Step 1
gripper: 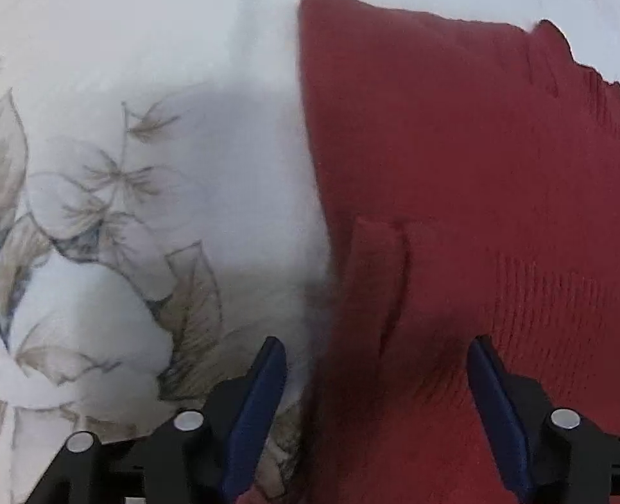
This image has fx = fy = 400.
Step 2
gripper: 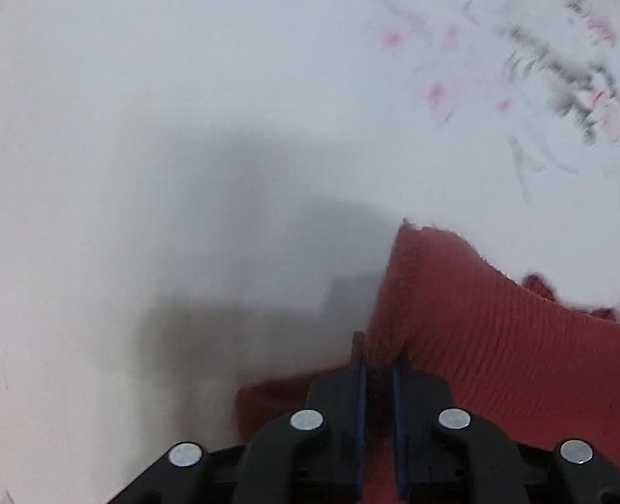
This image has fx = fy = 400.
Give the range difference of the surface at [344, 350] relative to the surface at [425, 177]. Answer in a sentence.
I'd say -6.0 centimeters.
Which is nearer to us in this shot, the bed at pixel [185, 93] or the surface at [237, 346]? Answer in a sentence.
The surface at [237, 346] sits closer.
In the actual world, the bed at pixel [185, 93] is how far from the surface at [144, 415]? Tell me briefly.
~18.3 centimeters
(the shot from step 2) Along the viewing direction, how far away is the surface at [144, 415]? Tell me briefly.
About 16.6 centimeters.
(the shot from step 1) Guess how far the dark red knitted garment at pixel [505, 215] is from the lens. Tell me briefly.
Estimated at 16.6 centimeters.
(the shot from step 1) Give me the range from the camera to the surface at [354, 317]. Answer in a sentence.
The depth is 13.6 centimeters.
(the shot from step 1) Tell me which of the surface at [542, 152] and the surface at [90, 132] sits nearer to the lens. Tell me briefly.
the surface at [90, 132]
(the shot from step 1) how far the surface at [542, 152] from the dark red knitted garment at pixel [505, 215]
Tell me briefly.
Straight line: 5.6 centimeters.
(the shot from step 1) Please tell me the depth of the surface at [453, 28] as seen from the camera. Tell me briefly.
About 19.5 centimeters.
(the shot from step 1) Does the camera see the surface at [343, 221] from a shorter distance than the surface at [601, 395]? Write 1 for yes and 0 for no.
1
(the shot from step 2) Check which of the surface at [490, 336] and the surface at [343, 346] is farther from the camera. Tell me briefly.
The surface at [343, 346], I'd say.
